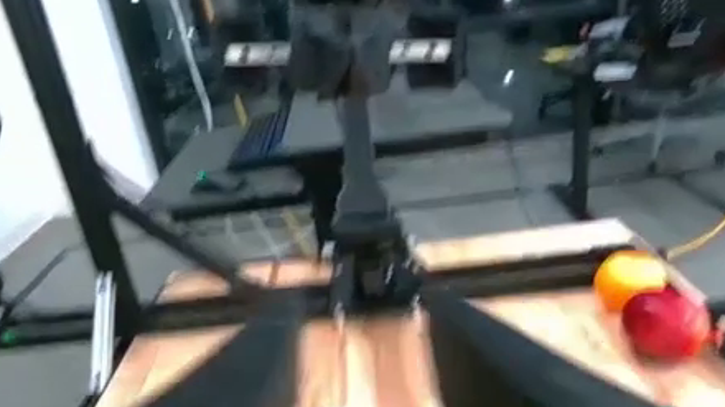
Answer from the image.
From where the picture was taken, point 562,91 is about 12.4 feet away.
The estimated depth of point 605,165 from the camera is 11.2 feet.
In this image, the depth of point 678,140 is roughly 11.8 feet.
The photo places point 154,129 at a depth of 12.2 feet.
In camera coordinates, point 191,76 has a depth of 12.0 feet.
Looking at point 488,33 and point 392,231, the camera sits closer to point 392,231.
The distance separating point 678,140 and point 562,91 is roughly 2.5 feet.
